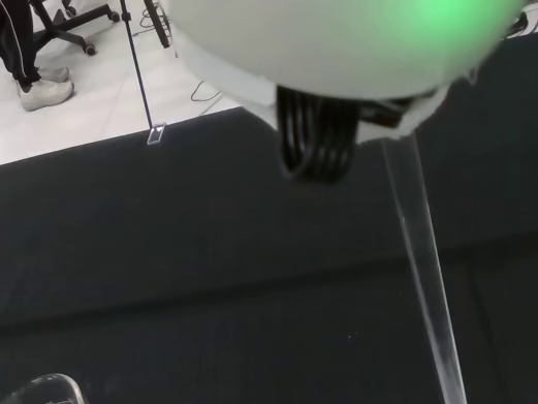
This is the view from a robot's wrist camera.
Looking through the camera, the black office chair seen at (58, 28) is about 362.0 cm away.
